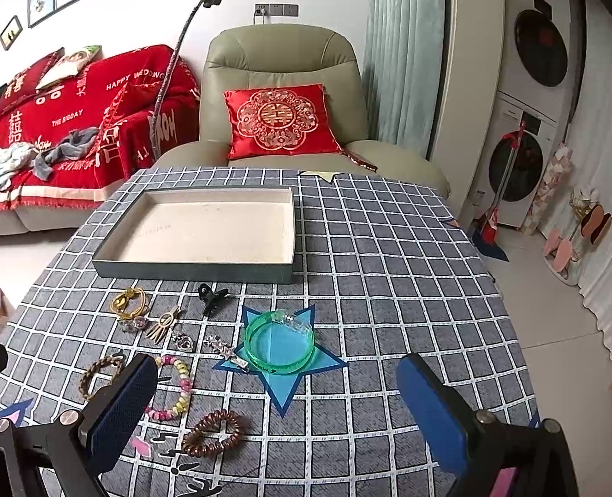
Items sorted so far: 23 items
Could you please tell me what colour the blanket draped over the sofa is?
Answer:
The blanket on the sofa is mainly red.
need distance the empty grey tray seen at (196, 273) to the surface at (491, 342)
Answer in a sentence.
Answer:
The vector from the empty grey tray seen at (196, 273) to the surface at (491, 342) has a length of 41.2 centimetres.
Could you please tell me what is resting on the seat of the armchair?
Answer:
A decorated cushion
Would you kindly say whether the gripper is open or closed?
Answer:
It is open
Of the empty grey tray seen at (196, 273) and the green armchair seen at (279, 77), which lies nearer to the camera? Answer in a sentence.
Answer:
In this photo, of the empty grey tray seen at (196, 273) and the green armchair seen at (279, 77), the one closer to the camera is the empty grey tray.
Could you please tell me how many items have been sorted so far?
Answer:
So far, 23 items have been sorted.
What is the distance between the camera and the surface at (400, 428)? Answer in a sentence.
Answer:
The depth of the surface at (400, 428) is 23.0 centimetres.
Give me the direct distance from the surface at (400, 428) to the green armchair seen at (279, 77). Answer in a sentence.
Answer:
From the surface at (400, 428) to the green armchair seen at (279, 77) it is 135.3 centimetres.
